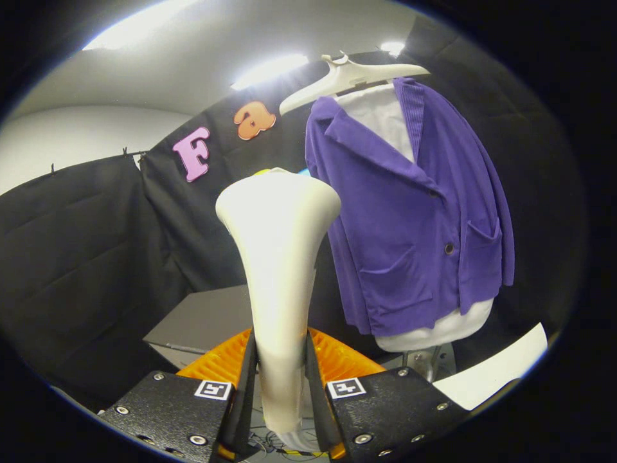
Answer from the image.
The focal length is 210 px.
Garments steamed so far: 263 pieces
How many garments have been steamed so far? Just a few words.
263 pieces so far

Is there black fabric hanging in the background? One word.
Yes

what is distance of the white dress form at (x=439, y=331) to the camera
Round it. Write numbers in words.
Thirty-five centimetres.

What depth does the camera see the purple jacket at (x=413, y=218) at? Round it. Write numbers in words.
Thirty-five centimetres.

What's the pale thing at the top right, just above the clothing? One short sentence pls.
It's a white clothes hanger.

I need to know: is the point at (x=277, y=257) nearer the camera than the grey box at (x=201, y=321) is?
Yes.

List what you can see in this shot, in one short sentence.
I can see a purple jacket on a white form, a hanger, a white flared object in the gripper, letters F and a, black curtains, a grey box and ceiling lights.

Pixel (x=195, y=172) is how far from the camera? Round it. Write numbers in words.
Ninety-five centimetres.

